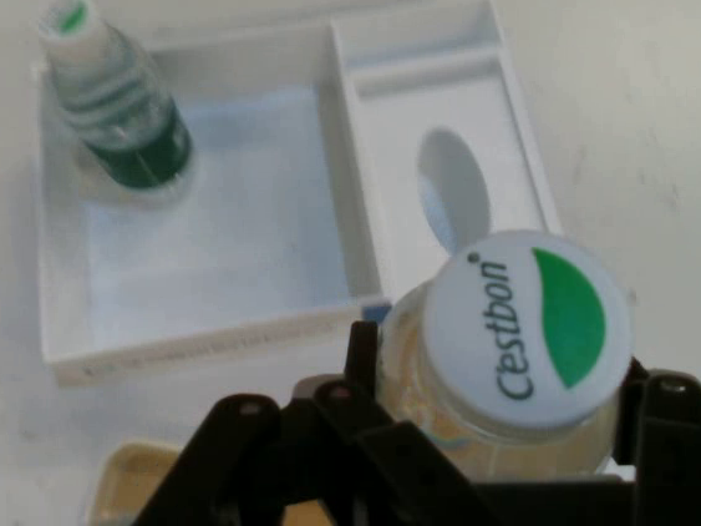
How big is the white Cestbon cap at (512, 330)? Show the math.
True span: about 3.7 cm
Edges: (423, 330), (629, 330)
Span in the image = 629 - 423 = 206 px
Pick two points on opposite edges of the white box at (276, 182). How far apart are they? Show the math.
True span: about 31.7 cm
Edges: (40, 229), (531, 132)
Span in the image = sqrt((531 - 40)^2 + (229 - 132)^2) = 500 px
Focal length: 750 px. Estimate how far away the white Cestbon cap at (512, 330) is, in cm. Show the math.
Distance = focal length * true span / span in the image = 750 * 3.7 / 206 = 13.5 cm
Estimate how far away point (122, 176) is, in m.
0.474
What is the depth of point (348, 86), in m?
0.470
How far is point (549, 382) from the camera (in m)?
0.132
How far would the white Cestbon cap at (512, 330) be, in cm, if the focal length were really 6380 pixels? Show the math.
Distance = focal length * true span / span in the image = 6380 * 3.7 / 206 = 114.6 cm
